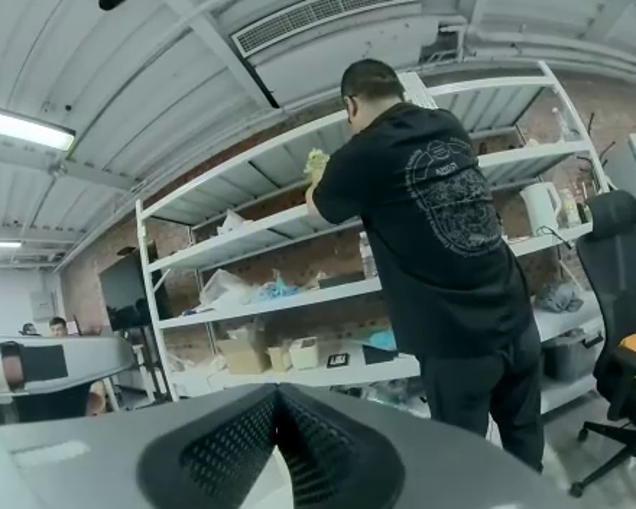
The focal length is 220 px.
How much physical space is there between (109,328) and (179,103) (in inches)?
101.89

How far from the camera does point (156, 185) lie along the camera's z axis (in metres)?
1.979

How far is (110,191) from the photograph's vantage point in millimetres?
2124

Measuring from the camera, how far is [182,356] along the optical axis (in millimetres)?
1851

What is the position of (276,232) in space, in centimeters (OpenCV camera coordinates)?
(-25.1, -14.1, 133.2)

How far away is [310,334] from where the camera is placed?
63.37 inches

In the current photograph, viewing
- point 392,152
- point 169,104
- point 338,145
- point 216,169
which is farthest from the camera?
point 169,104

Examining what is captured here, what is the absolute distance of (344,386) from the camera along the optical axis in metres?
1.398

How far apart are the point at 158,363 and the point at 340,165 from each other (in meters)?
2.252

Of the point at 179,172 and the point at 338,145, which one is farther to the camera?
the point at 179,172

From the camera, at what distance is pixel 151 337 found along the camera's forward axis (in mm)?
1793

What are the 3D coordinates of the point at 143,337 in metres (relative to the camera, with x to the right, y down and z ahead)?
(-1.802, 0.852, 1.729)

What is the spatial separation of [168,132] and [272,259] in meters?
1.696

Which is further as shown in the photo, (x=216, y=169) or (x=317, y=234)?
(x=317, y=234)

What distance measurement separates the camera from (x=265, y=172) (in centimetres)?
137.7

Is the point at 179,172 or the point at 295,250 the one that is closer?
the point at 295,250

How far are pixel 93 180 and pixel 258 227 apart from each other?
2.286 m

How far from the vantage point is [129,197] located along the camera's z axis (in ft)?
6.754

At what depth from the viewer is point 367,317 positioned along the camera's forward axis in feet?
4.990

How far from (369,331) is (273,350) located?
736 millimetres

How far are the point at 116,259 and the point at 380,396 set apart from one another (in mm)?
3434

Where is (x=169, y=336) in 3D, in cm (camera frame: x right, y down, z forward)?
(-158.6, 87.3, 191.3)

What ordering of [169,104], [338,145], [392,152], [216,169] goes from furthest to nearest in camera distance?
[169,104] > [338,145] > [216,169] > [392,152]
